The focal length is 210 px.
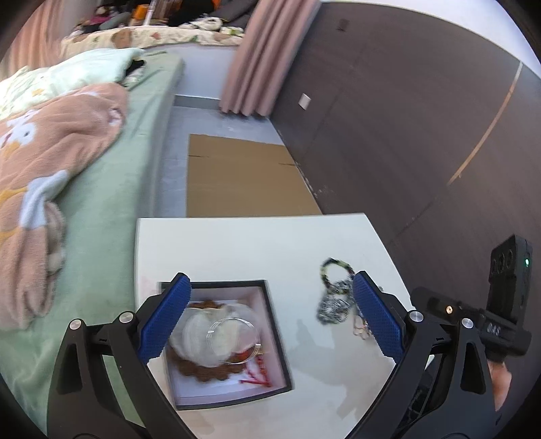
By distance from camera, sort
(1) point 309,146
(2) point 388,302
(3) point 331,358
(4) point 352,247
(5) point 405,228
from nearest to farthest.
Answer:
1. (2) point 388,302
2. (3) point 331,358
3. (4) point 352,247
4. (5) point 405,228
5. (1) point 309,146

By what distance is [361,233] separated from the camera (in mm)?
395

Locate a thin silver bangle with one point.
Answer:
[233, 333]

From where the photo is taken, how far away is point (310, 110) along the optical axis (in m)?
1.18

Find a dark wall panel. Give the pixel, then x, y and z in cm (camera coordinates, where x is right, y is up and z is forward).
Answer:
(423, 118), at (57.1, 36.6, 55.5)

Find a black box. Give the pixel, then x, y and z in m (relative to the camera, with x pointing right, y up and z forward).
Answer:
(276, 341), at (0.005, -0.116, 0.168)

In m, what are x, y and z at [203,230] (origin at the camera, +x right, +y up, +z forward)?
(-0.093, -0.019, 0.279)

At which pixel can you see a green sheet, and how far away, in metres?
(111, 189), 0.262 metres

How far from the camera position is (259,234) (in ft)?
1.02

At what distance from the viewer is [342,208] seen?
3.211ft

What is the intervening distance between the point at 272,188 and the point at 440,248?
85.9 cm

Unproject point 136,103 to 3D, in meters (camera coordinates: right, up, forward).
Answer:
(-0.389, 0.327, 0.442)

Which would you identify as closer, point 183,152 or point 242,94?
point 183,152

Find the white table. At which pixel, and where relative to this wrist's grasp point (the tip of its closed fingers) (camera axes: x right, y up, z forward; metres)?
(236, 247), offset (-0.046, -0.007, 0.151)

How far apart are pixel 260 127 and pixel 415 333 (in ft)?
5.55

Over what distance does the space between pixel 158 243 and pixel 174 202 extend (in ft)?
2.17

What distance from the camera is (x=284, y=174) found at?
4.055ft

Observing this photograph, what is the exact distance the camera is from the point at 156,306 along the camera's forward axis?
0.07m

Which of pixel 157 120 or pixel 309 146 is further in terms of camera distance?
pixel 309 146

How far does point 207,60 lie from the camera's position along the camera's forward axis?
117.3 cm

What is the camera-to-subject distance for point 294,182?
121.8 cm

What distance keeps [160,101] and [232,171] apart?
0.60 m
